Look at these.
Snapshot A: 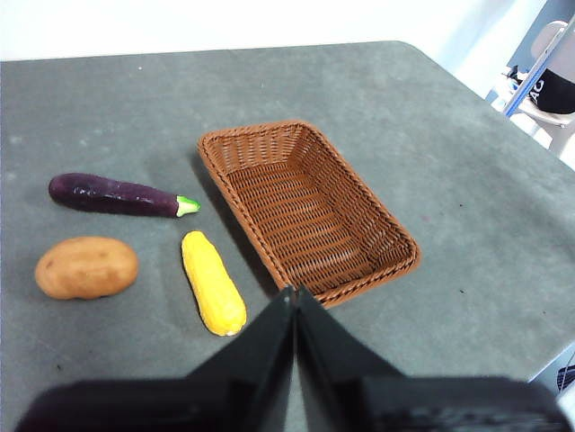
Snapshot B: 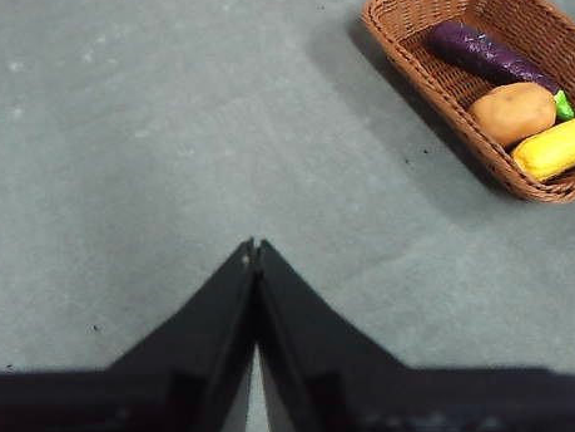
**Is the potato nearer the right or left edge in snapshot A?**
left

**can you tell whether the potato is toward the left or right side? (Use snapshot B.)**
right

